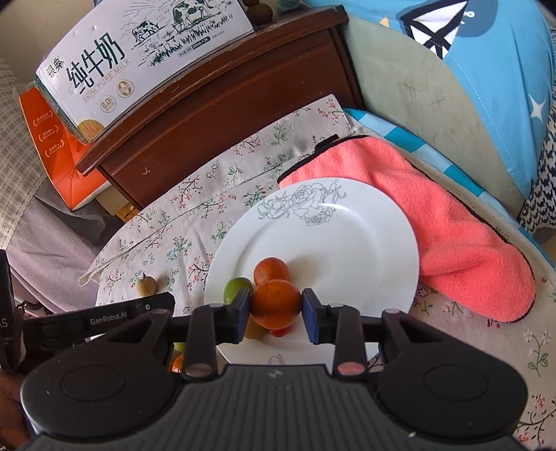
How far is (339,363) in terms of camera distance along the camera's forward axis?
0.060 m

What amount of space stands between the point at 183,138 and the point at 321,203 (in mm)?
248

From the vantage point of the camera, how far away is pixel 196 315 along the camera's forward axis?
87mm

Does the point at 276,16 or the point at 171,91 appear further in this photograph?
the point at 276,16

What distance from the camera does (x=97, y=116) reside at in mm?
332

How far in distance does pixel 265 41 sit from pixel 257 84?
71mm

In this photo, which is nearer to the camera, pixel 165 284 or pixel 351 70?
pixel 165 284

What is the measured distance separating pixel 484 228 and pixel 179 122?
1.310 feet

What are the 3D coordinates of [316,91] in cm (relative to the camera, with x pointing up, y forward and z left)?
(22.7, 36.5, -6.7)

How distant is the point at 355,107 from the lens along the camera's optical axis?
0.400 metres

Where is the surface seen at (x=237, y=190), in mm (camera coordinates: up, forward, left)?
(62, 368, 53)

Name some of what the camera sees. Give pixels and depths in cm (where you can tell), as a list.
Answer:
- white plate (348, 243): 22.2 cm
- blue cushion (469, 69)
- pink towel (434, 215): 18.8 cm
- milk carton box (139, 59): 29.5 cm

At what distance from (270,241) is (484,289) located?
0.204 meters

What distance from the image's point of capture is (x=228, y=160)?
0.373 meters

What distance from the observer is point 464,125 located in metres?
0.190

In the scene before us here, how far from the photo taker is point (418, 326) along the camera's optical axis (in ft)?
0.239

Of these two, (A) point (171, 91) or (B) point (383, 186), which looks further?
(A) point (171, 91)

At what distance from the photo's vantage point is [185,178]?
0.391 meters
